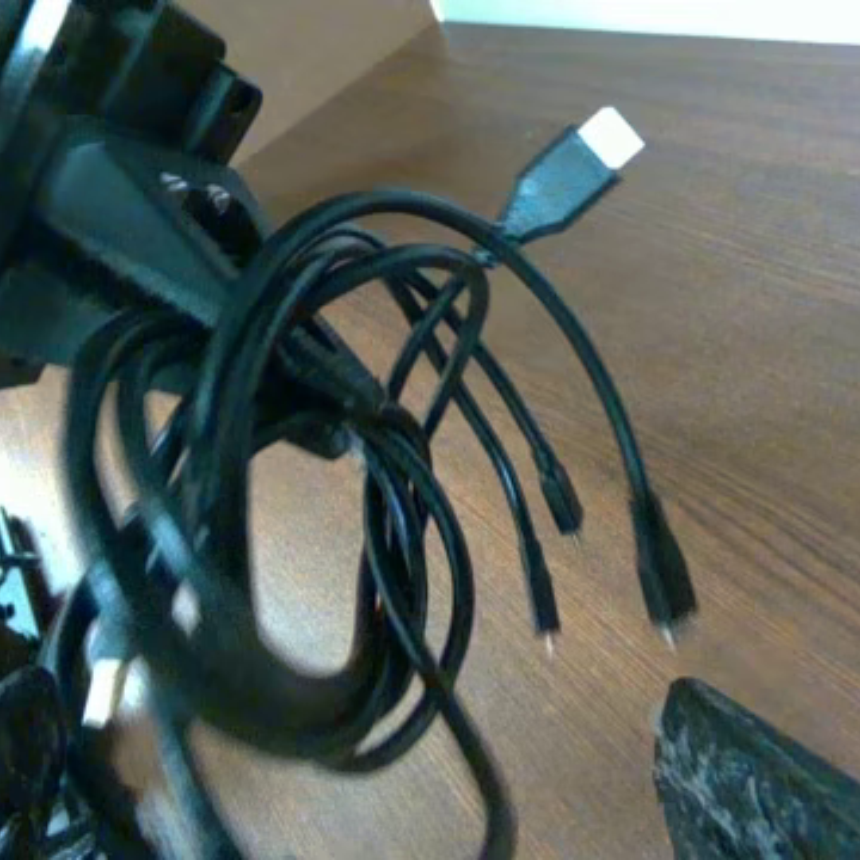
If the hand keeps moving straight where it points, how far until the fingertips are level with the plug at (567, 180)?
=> 12.0 centimetres
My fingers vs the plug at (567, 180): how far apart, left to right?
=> Right 4.7 centimetres
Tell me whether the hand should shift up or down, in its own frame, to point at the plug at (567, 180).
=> Up
